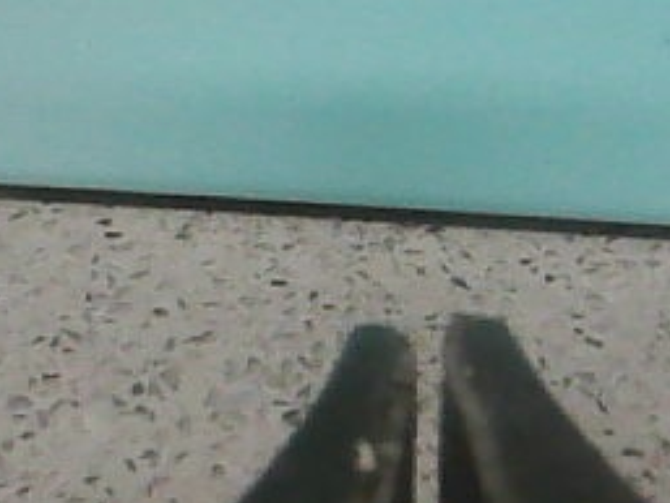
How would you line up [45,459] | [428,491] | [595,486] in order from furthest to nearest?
1. [45,459]
2. [428,491]
3. [595,486]

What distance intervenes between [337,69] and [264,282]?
3.5cm

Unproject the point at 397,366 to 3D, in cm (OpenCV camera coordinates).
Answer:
(0.5, 0.9, 10.4)

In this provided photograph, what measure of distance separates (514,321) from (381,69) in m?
0.042

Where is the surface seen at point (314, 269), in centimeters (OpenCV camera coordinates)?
(-0.3, 0.3, 19.4)

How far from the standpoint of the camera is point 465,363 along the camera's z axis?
0.103 meters

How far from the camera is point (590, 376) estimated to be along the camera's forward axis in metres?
0.182

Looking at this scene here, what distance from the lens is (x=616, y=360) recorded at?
0.603ft

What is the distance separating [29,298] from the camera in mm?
187

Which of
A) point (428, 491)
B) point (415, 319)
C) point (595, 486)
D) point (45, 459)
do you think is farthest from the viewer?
point (415, 319)

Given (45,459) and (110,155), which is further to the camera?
(110,155)

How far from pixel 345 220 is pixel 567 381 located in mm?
44

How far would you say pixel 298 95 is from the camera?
0.181 m

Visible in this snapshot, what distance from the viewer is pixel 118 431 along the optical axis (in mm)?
172

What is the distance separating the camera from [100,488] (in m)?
0.165

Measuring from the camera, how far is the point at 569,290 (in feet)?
0.635

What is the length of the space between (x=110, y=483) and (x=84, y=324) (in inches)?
1.07

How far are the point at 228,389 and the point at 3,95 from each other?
5.2 cm

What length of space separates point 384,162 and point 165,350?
0.041 meters

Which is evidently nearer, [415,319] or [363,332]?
[363,332]

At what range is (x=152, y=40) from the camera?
6.89 inches

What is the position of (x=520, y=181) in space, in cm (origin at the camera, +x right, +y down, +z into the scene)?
(2.8, -1.1, 19.3)
